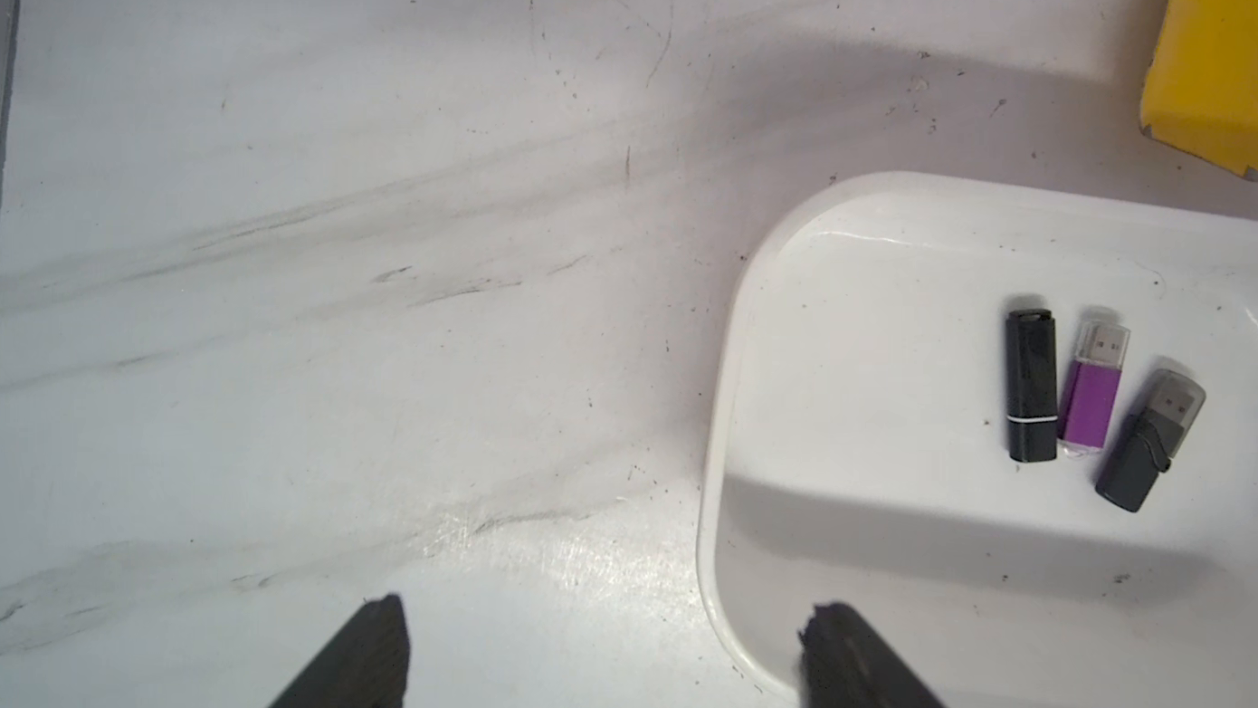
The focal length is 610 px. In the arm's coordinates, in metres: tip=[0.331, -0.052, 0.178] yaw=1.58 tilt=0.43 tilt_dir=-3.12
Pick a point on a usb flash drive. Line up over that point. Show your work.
Usb flash drive: pixel (1155, 429)
Where the gripper would land: (617, 403)
Error right in the picture ~ 0.214 m
Error up in the picture ~ -0.008 m
Picture right, in the arm's axes = (cos(yaw), sin(yaw)) = (cos(1.58), sin(1.58)) = (-0.009, 1.000)
Picture up, in the arm's axes = (-sin(yaw), cos(yaw)) = (-1.000, -0.009)
Move = error right * picture right + error up * picture up = 0.214 * (-0.009, 1.000) + (-0.008) * (-1.000, -0.009) = (0.006, 0.214) m
Target = tip + move = (0.331, -0.052) + (0.006, 0.214) = (0.337, 0.162) m
Length of the move = sqrt(0.006**2 + 0.214**2) = 0.214 m
Lined up before the move (within 0.02 m)? 0.214 >= 0.02, so no
